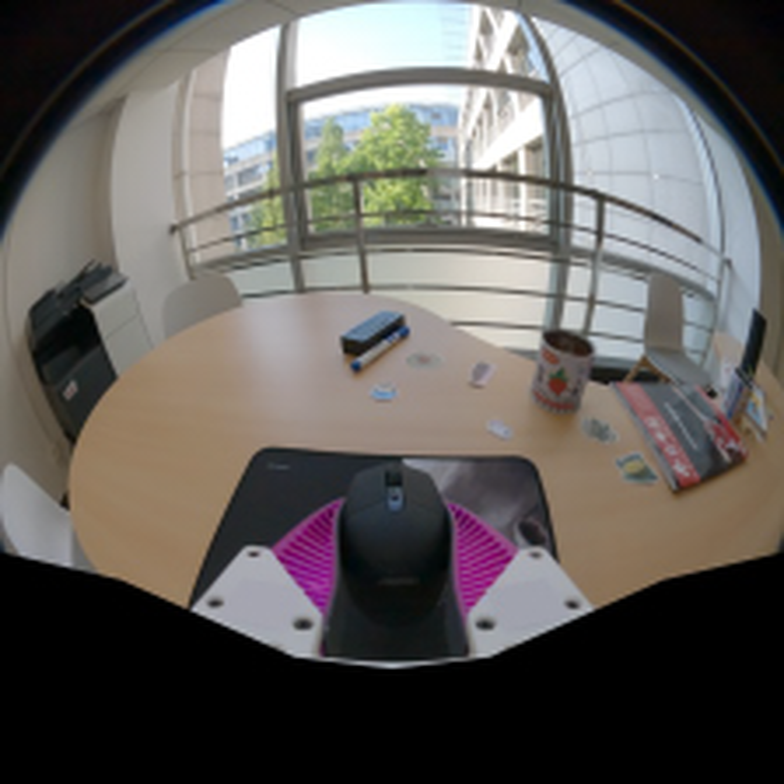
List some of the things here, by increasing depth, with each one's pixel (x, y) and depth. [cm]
1. small sticker: [635, 467], 25.5 cm
2. black mouse pad: [278, 488], 27.5 cm
3. strawberry mug: [565, 358], 30.5 cm
4. small sticker: [596, 428], 31.3 cm
5. small sticker: [498, 428], 33.0 cm
6. small sticker: [383, 393], 39.7 cm
7. small sticker: [481, 372], 42.5 cm
8. small sticker: [425, 362], 45.7 cm
9. blue marker: [376, 351], 47.2 cm
10. white chair: [208, 295], 103.4 cm

